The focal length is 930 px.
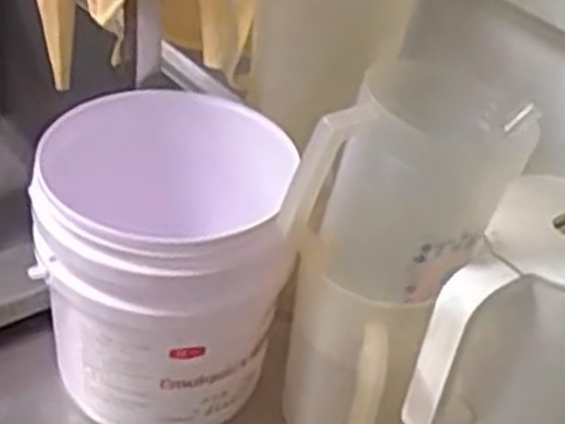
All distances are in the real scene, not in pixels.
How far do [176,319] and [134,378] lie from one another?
0.08 metres

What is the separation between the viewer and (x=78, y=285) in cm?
70.6

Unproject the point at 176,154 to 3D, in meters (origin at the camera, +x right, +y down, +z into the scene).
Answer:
(-0.094, -0.051, 0.821)

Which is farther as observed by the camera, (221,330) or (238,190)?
(238,190)

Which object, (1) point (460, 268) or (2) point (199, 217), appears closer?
(1) point (460, 268)

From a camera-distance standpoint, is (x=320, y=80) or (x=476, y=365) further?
(x=320, y=80)

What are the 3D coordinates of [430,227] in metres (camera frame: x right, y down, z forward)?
(0.104, 0.011, 0.666)

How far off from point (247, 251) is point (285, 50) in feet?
0.74

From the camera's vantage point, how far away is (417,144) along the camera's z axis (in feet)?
2.12

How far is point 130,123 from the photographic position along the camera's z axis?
0.81 meters

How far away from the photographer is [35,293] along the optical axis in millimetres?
859

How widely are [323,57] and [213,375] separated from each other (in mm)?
298

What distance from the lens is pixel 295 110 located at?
0.87m

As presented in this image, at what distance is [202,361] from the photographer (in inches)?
29.48

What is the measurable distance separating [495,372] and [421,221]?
0.16 m

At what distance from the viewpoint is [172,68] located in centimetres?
122.4

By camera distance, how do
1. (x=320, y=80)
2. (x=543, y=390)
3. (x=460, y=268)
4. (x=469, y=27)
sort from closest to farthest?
(x=460, y=268) < (x=543, y=390) < (x=320, y=80) < (x=469, y=27)

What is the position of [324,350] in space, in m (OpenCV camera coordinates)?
(0.034, 0.112, 0.759)

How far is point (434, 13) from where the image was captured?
0.93 metres

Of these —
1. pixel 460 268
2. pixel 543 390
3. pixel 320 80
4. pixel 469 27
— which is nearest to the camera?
pixel 460 268

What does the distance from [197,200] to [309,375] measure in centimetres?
18.3

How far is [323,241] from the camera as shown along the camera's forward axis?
714 mm

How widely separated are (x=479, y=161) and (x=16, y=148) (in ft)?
4.05
